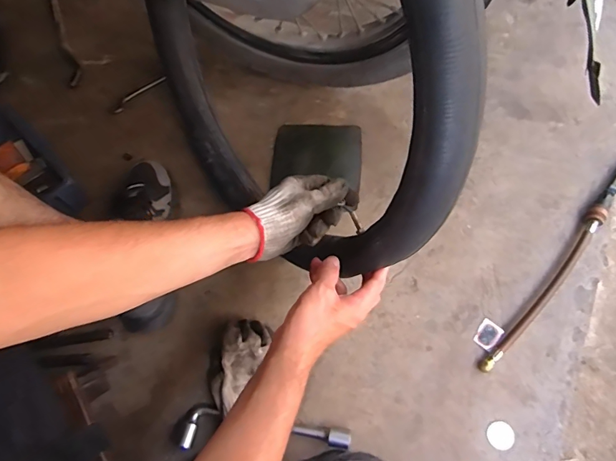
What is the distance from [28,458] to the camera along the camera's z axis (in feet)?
1.223

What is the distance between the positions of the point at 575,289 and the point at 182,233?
621 mm

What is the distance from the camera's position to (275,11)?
58.4 cm

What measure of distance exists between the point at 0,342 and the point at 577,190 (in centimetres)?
82.5

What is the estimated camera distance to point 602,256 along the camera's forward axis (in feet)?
2.345

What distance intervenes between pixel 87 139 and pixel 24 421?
0.558 metres

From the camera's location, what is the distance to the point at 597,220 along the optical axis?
27.36 inches

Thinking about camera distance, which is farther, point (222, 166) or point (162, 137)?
point (162, 137)

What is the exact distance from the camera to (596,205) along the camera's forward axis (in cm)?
71.2

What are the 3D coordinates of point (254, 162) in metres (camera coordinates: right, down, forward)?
(-0.098, -0.123, 0.776)

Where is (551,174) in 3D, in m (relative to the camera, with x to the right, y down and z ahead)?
(0.425, -0.097, 0.749)

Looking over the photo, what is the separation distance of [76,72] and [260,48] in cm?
37.5

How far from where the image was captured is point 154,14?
657 mm

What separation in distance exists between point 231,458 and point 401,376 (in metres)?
0.364

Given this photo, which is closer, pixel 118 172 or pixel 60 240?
pixel 60 240

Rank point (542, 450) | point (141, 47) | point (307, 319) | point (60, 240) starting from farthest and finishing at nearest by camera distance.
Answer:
1. point (141, 47)
2. point (542, 450)
3. point (307, 319)
4. point (60, 240)

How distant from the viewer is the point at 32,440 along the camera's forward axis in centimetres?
38.6

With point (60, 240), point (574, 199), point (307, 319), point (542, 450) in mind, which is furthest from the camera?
point (574, 199)

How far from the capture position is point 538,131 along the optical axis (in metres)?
0.784

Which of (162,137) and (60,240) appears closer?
(60,240)

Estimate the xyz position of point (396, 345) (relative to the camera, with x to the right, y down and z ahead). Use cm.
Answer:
(13.8, 17.8, 66.5)

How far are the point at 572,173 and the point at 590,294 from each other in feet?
0.699

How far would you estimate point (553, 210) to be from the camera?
72.7 centimetres
